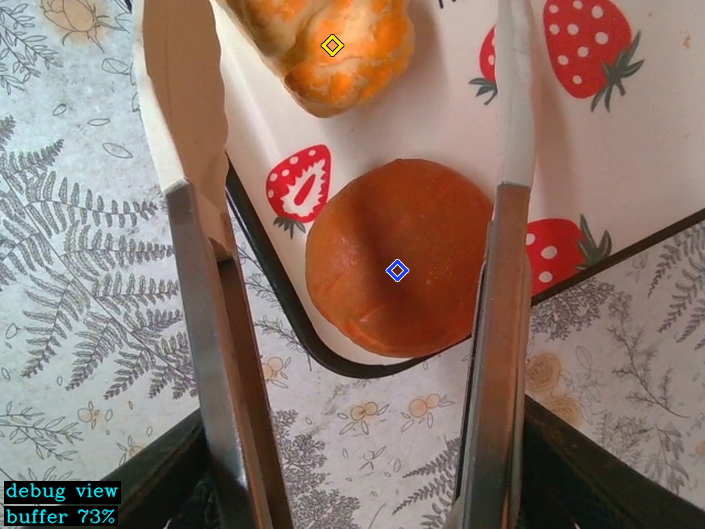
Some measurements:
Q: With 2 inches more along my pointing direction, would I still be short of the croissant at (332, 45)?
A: Yes
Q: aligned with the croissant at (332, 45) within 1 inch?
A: No
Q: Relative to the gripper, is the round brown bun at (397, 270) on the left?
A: No
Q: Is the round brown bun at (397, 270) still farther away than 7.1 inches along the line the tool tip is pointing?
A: No
